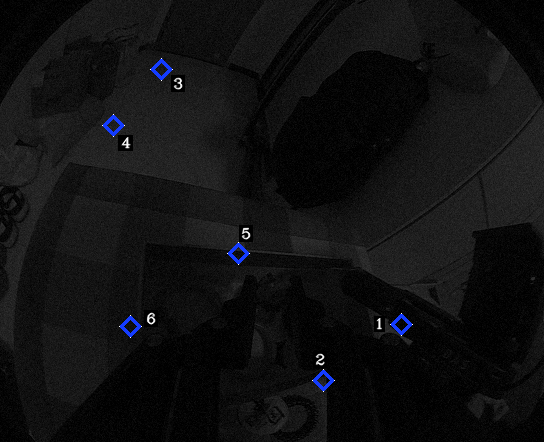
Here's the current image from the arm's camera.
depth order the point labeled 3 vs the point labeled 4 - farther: point labeled 3
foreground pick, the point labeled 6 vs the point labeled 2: point labeled 6
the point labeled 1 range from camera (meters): 0.098
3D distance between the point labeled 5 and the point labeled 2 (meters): 0.163
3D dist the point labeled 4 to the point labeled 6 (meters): 1.000
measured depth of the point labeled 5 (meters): 0.142
